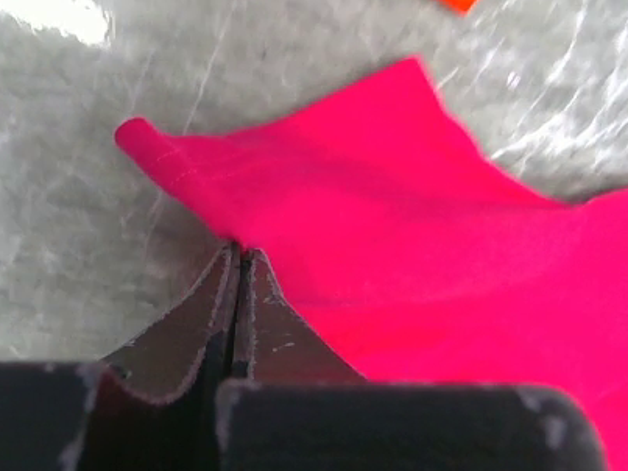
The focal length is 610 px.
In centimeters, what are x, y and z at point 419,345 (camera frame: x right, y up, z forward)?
(4.9, -5.0, 29.1)

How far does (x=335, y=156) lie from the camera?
258 mm

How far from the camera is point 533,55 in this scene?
0.295m

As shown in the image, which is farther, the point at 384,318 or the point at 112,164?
the point at 384,318

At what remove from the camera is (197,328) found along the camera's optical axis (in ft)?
0.309

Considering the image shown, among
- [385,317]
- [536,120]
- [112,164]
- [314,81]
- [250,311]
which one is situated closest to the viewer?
[250,311]

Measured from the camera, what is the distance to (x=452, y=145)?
0.918 ft

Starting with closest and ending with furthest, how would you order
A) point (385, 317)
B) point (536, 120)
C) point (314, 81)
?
point (314, 81)
point (385, 317)
point (536, 120)

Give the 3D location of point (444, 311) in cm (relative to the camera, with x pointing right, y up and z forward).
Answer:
(6.0, -3.5, 29.1)

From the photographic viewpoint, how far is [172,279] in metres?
0.247

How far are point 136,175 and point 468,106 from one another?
6.14 inches

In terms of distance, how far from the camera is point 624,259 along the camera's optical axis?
334mm

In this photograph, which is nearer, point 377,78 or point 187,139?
point 187,139

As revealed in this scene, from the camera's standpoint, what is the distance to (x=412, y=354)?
29.0cm

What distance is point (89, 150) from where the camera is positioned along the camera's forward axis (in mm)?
219

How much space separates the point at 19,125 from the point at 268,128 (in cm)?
9.5

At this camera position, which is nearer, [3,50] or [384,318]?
[3,50]

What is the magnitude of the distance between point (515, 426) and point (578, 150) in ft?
1.054

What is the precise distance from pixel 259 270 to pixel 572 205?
248 mm

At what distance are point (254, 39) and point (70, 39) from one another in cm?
7.0

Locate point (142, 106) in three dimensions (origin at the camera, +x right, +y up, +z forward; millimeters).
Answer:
(-65, 48, 223)

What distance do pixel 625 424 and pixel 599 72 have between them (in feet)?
0.633

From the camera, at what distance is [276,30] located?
0.237 m
